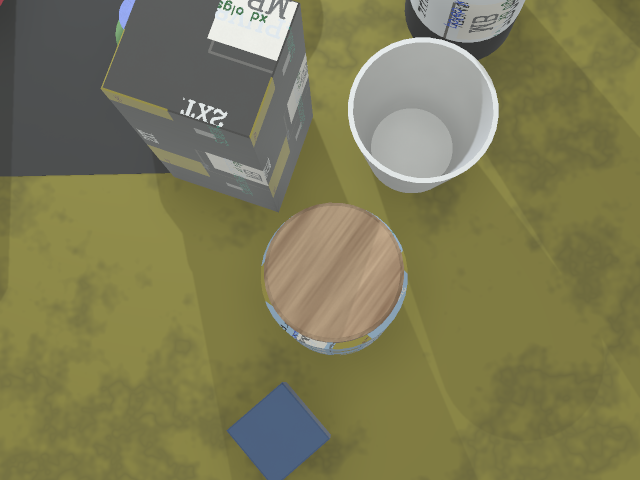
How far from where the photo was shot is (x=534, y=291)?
0.632m

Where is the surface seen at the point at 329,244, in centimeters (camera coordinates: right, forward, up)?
(0.5, 49.1, -0.2)

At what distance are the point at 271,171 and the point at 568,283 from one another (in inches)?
8.71

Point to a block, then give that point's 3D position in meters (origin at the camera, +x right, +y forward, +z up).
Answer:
(279, 433), at (-0.025, 0.578, -0.117)

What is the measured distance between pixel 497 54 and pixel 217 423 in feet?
1.028

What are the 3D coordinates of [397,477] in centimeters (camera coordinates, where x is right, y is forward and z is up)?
(5.0, 61.7, -15.4)

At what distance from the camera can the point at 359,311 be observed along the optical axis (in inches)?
19.12

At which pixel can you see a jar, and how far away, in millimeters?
(334,277), 488 millimeters

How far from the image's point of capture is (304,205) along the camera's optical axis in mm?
644

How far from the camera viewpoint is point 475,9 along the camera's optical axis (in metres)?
0.562

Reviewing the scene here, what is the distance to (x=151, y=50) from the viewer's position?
1.487 feet

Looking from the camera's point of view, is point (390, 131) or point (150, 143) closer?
point (150, 143)

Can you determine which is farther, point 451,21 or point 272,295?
point 451,21

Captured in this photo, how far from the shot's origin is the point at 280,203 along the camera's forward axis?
25.04 inches

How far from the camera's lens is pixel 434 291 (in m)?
0.634

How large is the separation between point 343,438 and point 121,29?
0.294 meters

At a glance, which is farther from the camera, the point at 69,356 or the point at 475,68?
the point at 69,356

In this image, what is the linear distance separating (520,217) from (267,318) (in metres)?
0.182

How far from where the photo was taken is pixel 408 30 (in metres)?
0.660
